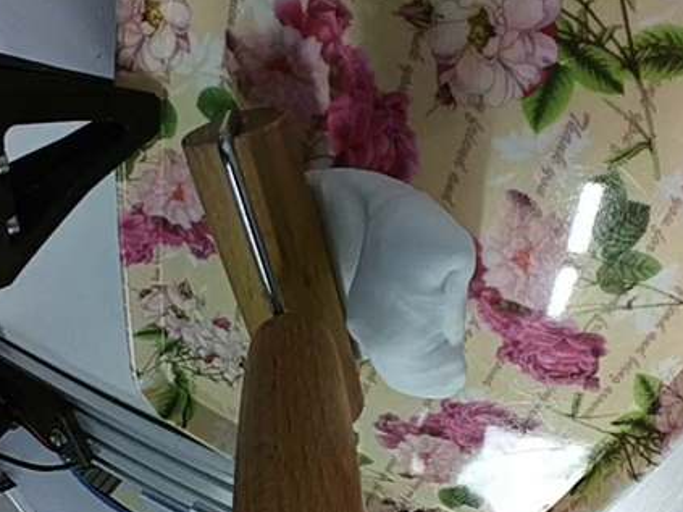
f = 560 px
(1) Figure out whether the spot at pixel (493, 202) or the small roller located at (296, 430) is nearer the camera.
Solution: the small roller located at (296, 430)
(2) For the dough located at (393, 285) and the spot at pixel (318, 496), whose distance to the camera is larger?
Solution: the dough located at (393, 285)
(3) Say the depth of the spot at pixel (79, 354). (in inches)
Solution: 11.6 inches
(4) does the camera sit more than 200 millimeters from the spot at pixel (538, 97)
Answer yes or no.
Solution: no
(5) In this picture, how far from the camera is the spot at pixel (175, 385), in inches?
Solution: 11.0 inches
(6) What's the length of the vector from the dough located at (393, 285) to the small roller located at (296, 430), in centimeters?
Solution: 5.2 centimeters
